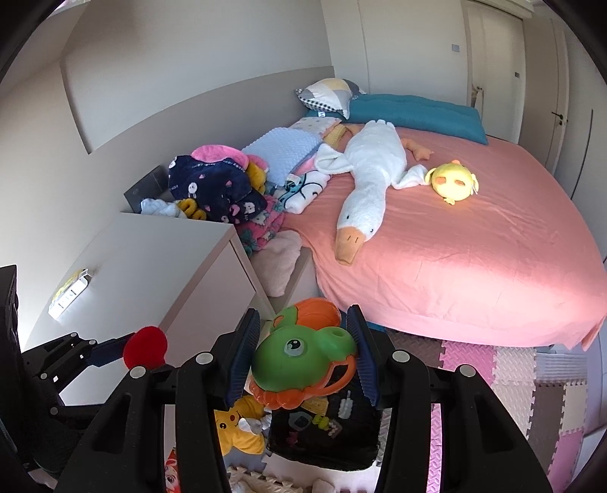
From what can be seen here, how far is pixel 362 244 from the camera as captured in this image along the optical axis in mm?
668

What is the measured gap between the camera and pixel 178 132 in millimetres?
678

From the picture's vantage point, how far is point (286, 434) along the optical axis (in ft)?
2.139

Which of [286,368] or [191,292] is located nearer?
[286,368]

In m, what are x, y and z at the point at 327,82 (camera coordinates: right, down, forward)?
(0.187, -1.345, 1.444)

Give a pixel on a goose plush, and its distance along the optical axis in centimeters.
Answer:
[368,182], 74.0 centimeters

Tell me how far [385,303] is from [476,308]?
0.341 metres

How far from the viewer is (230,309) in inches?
16.04

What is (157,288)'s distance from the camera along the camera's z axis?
30.1cm

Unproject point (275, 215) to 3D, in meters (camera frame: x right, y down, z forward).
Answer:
(-0.089, -0.127, 0.733)

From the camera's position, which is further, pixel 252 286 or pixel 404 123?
pixel 404 123

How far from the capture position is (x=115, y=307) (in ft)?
0.930

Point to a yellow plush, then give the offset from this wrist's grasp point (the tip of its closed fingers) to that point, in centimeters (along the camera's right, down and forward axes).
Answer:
[239, 425], offset (-23.6, 59.3, 53.9)

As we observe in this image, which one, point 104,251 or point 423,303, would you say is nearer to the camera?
point 104,251

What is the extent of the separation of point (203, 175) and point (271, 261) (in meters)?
0.320

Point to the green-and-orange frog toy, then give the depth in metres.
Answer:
[304, 364], 0.086 metres

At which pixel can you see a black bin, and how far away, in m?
[323, 436], 0.648 m

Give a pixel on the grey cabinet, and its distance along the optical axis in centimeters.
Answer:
(152, 266), 33.7 centimeters

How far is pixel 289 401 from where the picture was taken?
8.3 centimetres

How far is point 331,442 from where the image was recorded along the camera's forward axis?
0.625 m

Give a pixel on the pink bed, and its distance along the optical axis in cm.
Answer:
(474, 266), 57.5 cm

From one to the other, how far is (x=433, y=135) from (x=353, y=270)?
4.061 feet

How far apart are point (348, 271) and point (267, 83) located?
1159 mm
